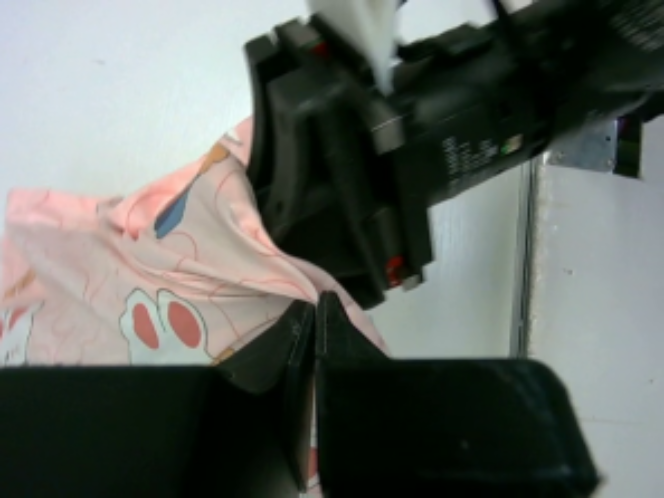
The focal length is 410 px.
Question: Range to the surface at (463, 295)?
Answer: 17.5 inches.

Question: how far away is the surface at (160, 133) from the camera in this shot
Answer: 16.9 inches.

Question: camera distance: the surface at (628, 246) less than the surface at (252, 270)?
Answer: No.

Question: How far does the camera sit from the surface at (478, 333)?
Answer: 17.5 inches.

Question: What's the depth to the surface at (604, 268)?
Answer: 18.2 inches.

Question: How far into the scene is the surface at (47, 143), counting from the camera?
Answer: 16.5 inches.

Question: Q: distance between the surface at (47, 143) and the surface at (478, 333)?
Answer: 19.7 inches.

